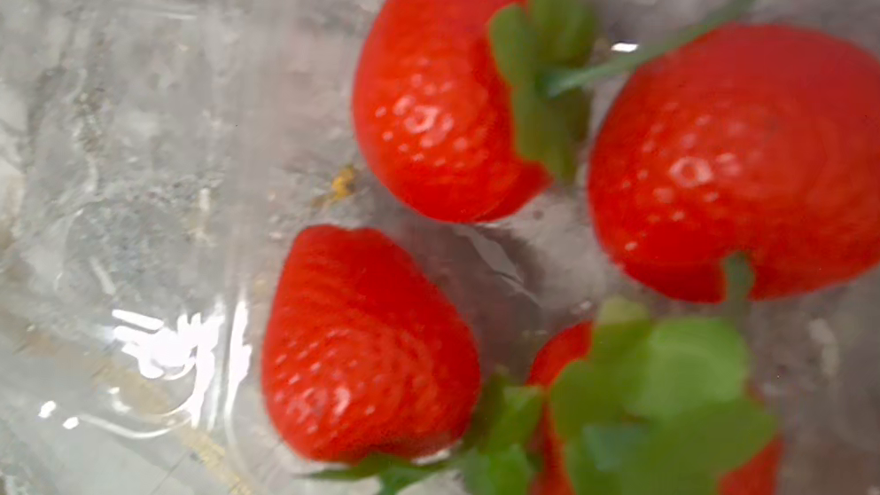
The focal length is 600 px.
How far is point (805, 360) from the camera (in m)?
0.10
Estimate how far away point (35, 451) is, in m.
0.18
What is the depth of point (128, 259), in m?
0.16
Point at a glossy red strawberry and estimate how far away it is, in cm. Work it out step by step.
Position in the image: (369, 355)
Endpoints: (264, 337), (478, 358)
Size in the image = √((478 − 264)² + (358 − 337)²) = 215 px
Actual size ≈ 3.8 cm
Depth = focal length × actual size / size in the image = 600 × 3.8 / 215 = 10.6 cm
